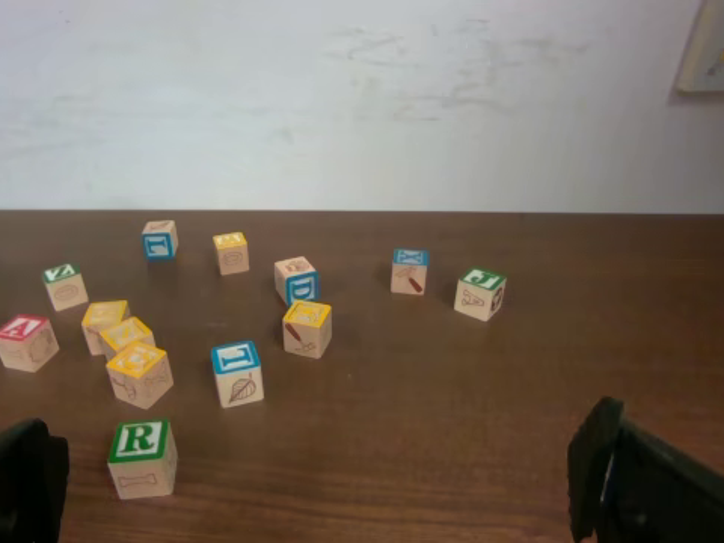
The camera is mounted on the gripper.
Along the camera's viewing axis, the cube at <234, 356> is 33.7 centimeters out.
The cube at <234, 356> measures 2.9 centimeters across.
